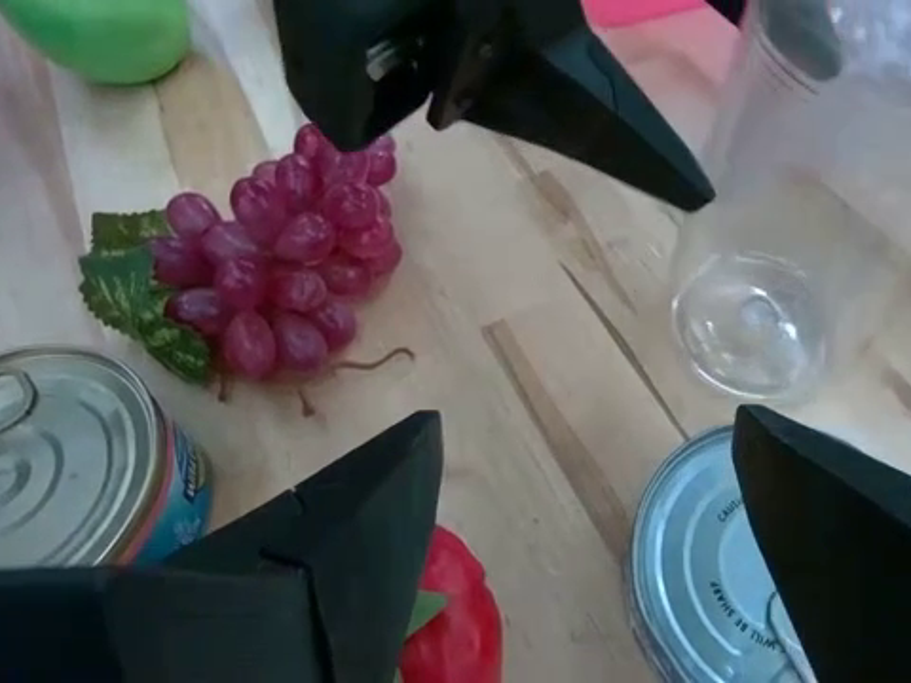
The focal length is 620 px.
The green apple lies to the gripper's left.
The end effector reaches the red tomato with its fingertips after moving 3 cm to the left, 5 cm down and 0 cm forward.
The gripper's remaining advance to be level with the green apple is 22 cm.
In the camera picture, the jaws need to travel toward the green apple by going up.
